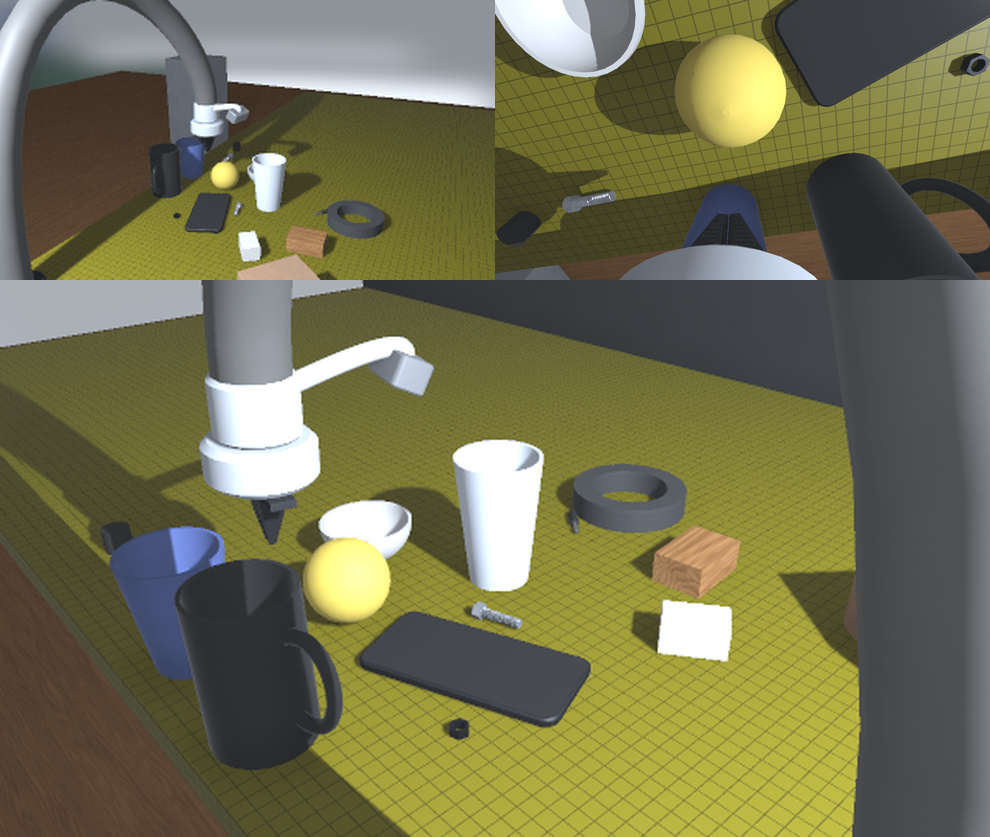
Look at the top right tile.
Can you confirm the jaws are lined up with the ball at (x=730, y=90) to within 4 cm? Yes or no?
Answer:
No.
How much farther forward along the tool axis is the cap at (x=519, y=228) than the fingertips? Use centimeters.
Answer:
Roughly 7.5 cm ahead of the tips.
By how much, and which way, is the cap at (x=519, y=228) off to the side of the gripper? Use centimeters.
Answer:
It's 20.6 cm to the left.
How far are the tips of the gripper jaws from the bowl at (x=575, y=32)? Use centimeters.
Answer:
It measures 16.0 cm.
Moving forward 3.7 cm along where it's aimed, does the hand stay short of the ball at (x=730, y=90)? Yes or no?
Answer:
No.
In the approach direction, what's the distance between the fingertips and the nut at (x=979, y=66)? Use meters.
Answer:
Approx. 0.074 m.
